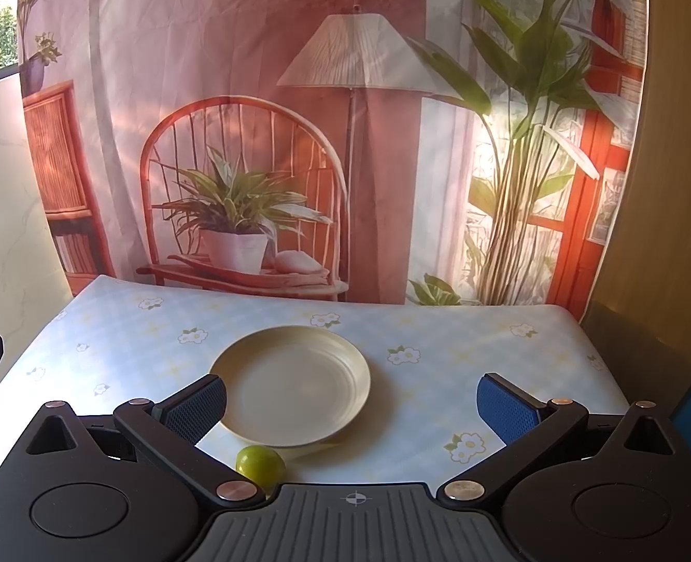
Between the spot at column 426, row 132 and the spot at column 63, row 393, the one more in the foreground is the spot at column 63, row 393.
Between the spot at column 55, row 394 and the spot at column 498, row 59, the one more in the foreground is the spot at column 55, row 394.
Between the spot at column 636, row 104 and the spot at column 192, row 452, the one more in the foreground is the spot at column 192, row 452.
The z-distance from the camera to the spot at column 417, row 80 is 0.529 m.
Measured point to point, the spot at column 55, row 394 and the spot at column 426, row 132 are 0.687 m apart.
